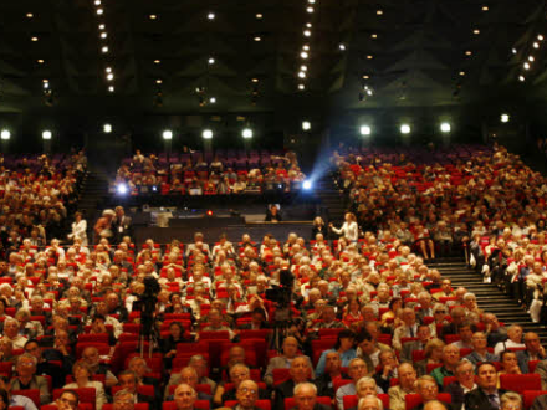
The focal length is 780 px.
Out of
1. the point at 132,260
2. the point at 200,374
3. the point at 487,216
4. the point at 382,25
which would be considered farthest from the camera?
the point at 382,25

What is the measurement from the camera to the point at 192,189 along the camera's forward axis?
72.0ft

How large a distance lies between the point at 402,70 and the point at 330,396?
19.1m

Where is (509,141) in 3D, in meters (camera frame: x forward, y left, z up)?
(28.23, -8.56, 2.33)

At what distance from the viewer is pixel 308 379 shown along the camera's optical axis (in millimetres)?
7138

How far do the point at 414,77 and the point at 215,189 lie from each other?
8.28 meters

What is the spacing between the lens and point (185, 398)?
20.9 ft

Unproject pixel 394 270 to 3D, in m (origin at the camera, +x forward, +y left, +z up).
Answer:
(12.69, -1.98, -1.06)

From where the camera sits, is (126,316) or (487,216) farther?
(487,216)

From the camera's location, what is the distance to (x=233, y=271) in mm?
12430

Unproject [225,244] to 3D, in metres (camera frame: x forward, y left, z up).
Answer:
(15.08, 0.93, -0.76)

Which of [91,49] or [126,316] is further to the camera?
[91,49]

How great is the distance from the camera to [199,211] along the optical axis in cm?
2089

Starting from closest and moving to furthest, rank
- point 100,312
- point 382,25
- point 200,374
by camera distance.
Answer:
point 200,374 → point 100,312 → point 382,25

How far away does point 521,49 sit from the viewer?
23.7 meters

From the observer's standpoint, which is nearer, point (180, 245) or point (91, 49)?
point (180, 245)

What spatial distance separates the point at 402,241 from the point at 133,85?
12175 millimetres

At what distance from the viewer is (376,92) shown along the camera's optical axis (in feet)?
86.3

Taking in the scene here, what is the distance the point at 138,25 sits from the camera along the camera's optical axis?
21708 mm

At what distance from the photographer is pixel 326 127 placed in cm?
2785

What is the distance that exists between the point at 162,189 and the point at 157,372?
14.1 metres

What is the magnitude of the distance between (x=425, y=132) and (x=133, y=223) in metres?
13.3

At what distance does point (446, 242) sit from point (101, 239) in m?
7.41
